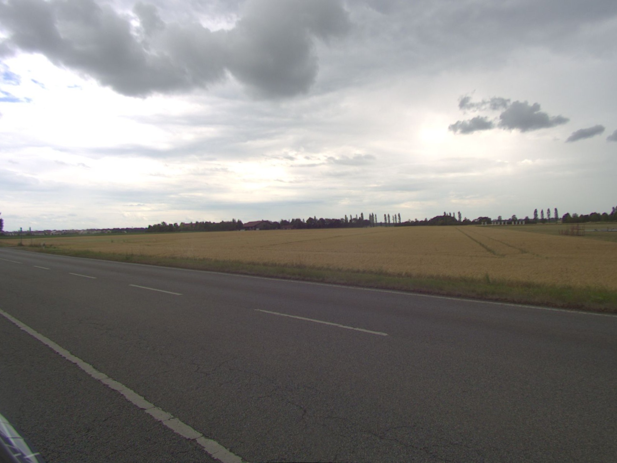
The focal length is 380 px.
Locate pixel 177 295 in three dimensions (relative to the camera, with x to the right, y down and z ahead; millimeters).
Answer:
(-3285, 1567, 9633)

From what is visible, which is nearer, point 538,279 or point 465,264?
point 538,279

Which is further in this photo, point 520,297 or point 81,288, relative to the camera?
point 81,288

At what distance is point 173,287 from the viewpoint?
36.5ft

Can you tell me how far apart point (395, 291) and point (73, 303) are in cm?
770

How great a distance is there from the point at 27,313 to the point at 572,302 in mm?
10772

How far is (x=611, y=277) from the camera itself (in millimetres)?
12382

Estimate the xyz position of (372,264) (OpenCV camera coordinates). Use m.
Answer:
(2.93, 1.45, 17.60)

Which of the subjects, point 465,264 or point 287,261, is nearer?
point 465,264

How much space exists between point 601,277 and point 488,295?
6.10m

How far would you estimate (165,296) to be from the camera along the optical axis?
9.57m

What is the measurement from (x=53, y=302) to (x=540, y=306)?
413 inches

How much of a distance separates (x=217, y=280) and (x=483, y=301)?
325 inches

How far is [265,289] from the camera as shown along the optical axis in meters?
10.5

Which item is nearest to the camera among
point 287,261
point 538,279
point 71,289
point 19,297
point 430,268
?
point 19,297

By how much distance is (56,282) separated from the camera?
12.6 m

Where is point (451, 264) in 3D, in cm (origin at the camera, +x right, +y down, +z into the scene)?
(611, 139, 1653)

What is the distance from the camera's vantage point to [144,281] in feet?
42.3

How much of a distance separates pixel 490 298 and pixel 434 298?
121 cm

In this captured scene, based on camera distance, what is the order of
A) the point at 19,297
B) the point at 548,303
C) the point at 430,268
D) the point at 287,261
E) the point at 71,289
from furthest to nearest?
the point at 287,261 > the point at 430,268 > the point at 71,289 > the point at 19,297 > the point at 548,303

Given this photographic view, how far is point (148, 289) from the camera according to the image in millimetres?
10776

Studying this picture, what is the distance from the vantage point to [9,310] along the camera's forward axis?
785 cm

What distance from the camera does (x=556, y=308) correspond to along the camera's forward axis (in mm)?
7485
